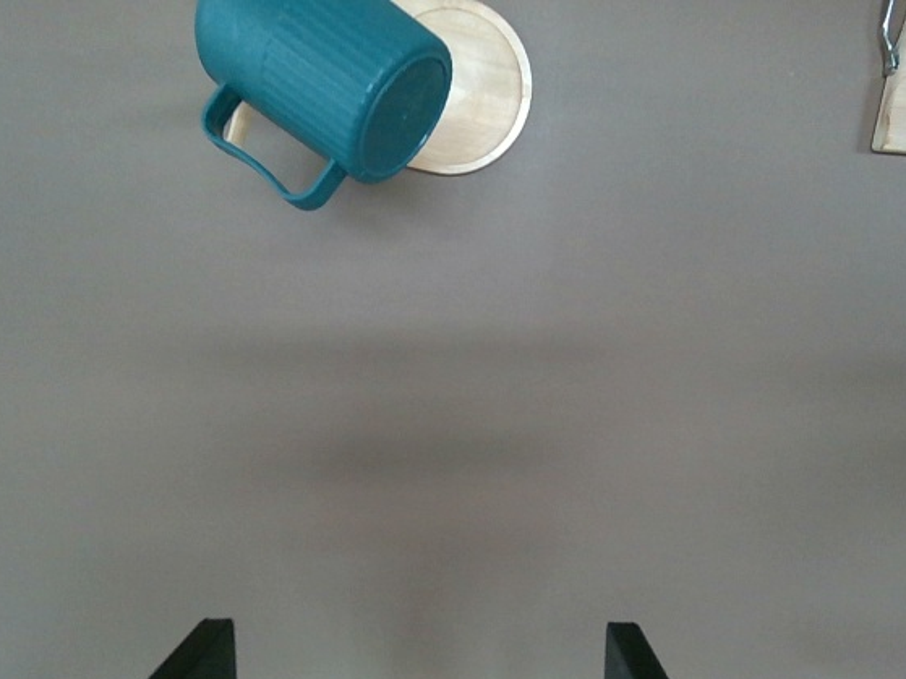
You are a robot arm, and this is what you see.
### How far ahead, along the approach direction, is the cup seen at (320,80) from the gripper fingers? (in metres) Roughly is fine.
about 0.14 m

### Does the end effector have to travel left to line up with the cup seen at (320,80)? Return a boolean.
true

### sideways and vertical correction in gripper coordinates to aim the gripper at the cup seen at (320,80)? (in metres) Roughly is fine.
left by 0.05 m, up by 0.19 m

